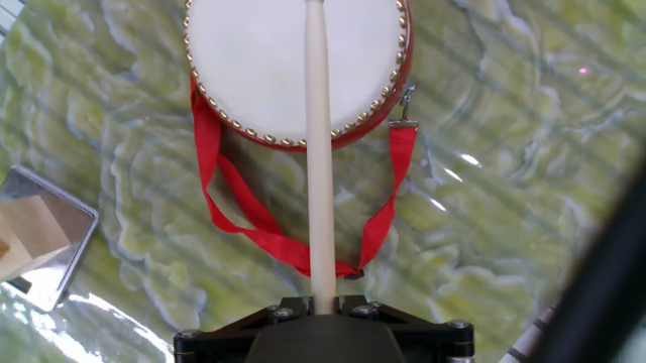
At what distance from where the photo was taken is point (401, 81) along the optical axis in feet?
1.156

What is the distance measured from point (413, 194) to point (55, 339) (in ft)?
1.367

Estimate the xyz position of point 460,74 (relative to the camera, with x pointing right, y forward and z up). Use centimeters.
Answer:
(12.6, 43.1, 10.7)

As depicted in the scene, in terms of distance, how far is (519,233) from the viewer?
446 millimetres

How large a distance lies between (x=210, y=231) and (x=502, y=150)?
11.80 inches

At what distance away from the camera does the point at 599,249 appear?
0.443m

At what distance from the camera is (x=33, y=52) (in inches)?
18.02

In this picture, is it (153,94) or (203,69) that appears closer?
(203,69)

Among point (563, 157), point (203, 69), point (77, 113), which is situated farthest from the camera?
point (77, 113)

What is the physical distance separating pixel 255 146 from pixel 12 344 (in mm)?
355

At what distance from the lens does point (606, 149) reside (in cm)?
43.0

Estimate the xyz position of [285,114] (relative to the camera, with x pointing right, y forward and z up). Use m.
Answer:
(-0.031, 0.338, 0.055)

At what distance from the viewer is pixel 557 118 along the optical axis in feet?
1.411

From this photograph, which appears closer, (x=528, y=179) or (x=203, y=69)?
(x=203, y=69)

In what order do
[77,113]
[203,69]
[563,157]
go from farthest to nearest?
[77,113], [563,157], [203,69]

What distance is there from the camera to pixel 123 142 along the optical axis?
463 millimetres

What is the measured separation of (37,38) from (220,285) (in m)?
0.308

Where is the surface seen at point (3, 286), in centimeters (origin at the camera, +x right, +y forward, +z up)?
(-35.1, 49.3, -10.8)

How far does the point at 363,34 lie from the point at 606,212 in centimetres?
29.6

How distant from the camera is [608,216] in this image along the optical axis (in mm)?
438

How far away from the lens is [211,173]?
0.437 metres

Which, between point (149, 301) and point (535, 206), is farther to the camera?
point (149, 301)

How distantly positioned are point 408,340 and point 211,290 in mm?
382
